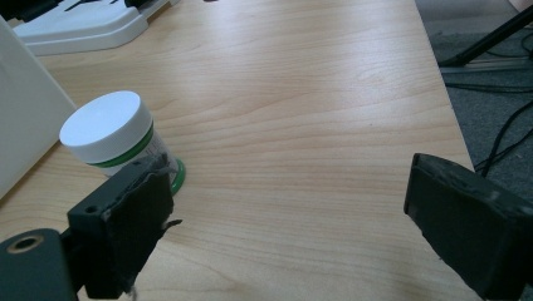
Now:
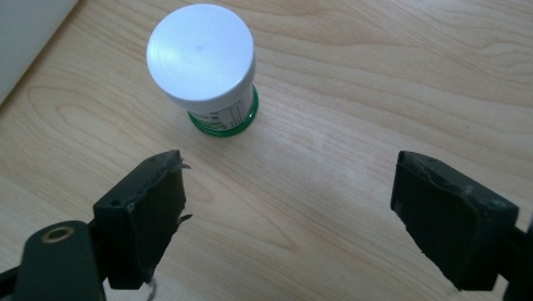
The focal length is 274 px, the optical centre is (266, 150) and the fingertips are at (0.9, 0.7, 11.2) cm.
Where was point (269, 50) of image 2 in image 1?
[192, 134]
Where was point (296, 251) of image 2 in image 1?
[242, 290]
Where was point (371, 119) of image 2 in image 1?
[285, 148]
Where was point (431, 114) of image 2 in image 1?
[336, 127]
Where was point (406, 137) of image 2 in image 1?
[321, 149]
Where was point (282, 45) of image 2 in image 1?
[201, 128]
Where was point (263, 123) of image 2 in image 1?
[189, 184]
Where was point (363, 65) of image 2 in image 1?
[268, 117]
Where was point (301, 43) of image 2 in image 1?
[216, 122]
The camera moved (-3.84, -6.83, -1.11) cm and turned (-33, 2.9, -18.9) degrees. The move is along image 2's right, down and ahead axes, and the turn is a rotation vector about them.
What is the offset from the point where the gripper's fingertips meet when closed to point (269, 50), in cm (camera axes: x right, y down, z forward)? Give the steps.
In image 1: (192, 134)
Lens distortion: small
Corrected for the turn = (192, 134) rotated by (33, -2.9, 18.9) degrees = (198, -87)
Disparity in y = -87 − 50 = -137 px
Pixels from centre = -87 − 150 = -237 px
Depth = (focal length × move down − pixels from centre × move ahead) / disparity = (274 × (-6.83) − (-237) × (-1.11)) / (-137) = (-1871.42 − 263.07) / (-137) = -2134.49 / (-137) = 15.6 cm
Right of the camera = (x − centre x) × depth / focal length = (269 − 266) × 15.6 / 274 = 0.2 cm
Down from the camera = (y − centre y) × depth / focal length = (50 − 150) × 15.6 / 274 = -5.7 cm
Offset = (right, down, depth) − fingertips = (0.2, -5.7, 15.6) − (0.9, 0.7, 11.2) = (-0.7, -6.4, 4.4) cm
Would the fingertips close on that exact spot? no
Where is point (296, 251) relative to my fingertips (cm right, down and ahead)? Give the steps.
In image 1: (242, 290)
Lens distortion: small
Corrected for the turn = (242, 290) rotated by (33, -2.9, 18.9) degrees = (216, 109)
Disparity in y = 109 − 251 = -142 px
Pixels from centre = 109 − 150 = -41 px
Depth = (focal length × move down − pixels from centre × move ahead) / disparity = (274 × (-6.83) − (-41) × (-1.11)) / (-142) = (-1871.42 − 45.51) / (-142) = -1916.93 / (-142) = 13.5 cm
Right of the camera = (x − centre x) × depth / focal length = (296 − 266) × 13.5 / 274 = 1.5 cm
Down from the camera = (y − centre y) × depth / focal length = (251 − 150) × 13.5 / 274 = 5.0 cm
Offset = (right, down, depth) − fingertips = (1.5, 5.0, 13.5) − (0.9, 0.7, 11.2) = (0.6, 4.3, 2.3) cm
Would the fingertips close on that exact spot? no
